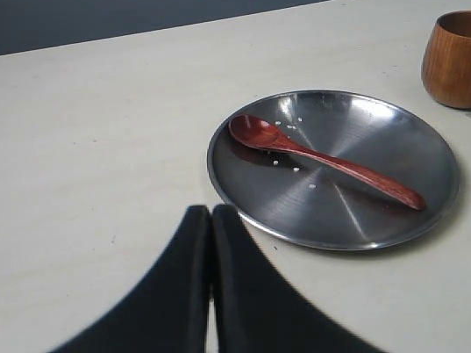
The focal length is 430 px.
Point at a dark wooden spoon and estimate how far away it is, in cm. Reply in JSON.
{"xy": [248, 129], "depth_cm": 40.9}
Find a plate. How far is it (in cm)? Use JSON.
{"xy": [299, 199], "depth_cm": 34.4}
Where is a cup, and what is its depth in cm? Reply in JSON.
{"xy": [455, 59], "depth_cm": 39.1}
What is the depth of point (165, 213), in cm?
35.1
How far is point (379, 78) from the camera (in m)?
0.484
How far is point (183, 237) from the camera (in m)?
0.095
